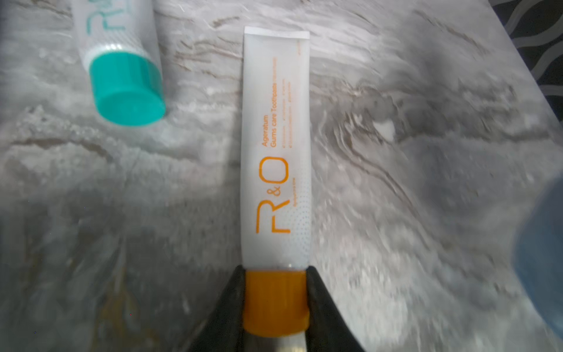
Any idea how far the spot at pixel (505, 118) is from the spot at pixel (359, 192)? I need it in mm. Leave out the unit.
222

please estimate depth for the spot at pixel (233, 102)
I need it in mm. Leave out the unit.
127

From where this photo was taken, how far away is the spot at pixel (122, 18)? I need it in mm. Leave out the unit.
90

